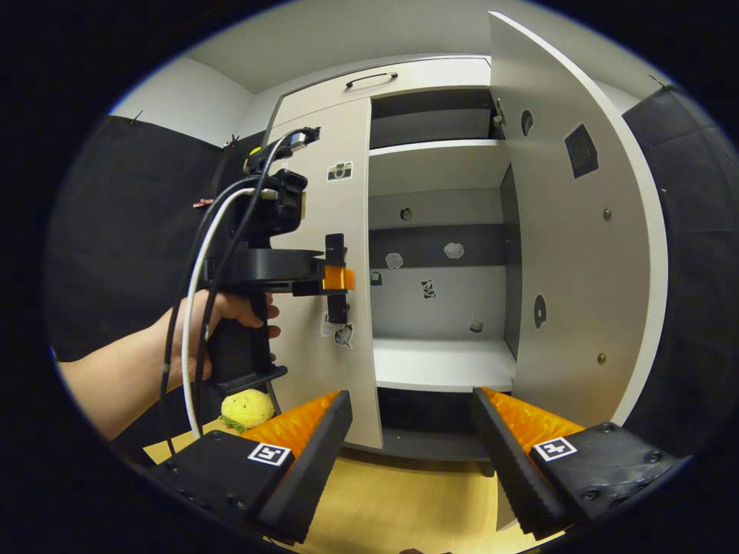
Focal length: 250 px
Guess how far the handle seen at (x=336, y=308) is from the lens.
0.353 m
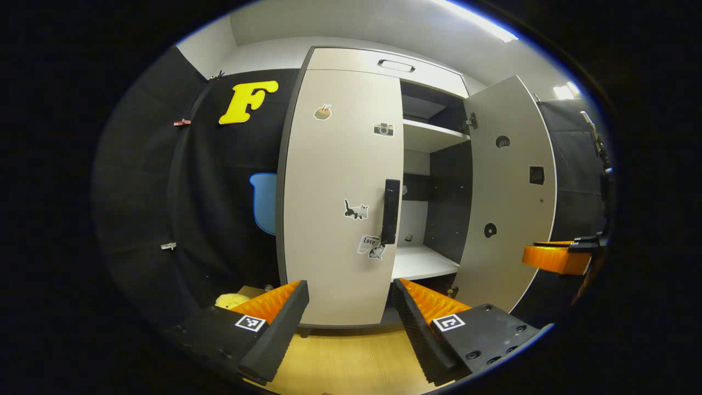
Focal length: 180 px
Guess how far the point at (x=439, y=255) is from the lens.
0.563 m
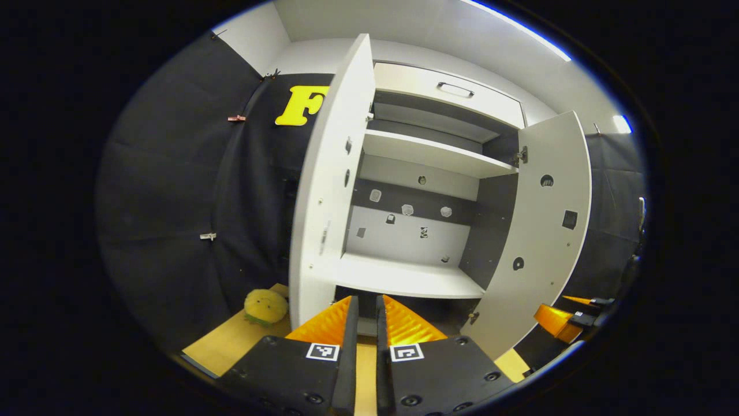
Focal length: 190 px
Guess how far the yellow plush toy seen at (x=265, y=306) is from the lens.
0.543 m
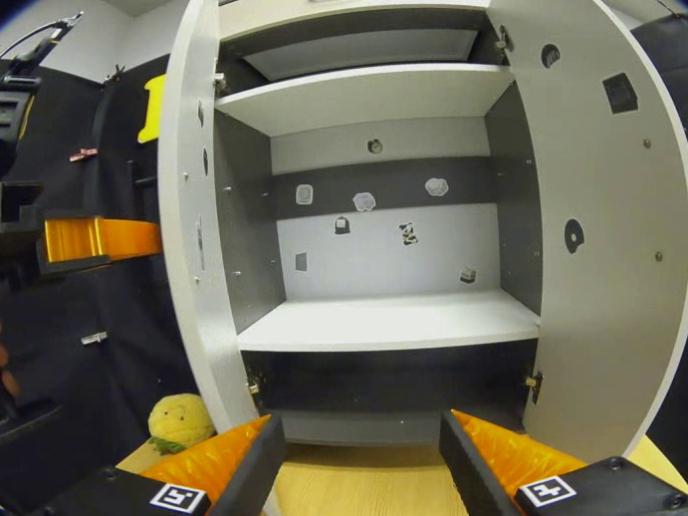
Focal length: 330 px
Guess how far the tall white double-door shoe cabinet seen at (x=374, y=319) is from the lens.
0.560 m
